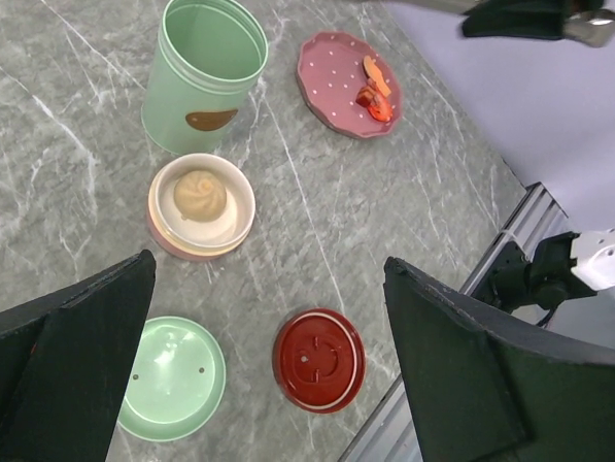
Which is closer to the manipulator's fingertips, the green lid or the green cylinder?
the green lid
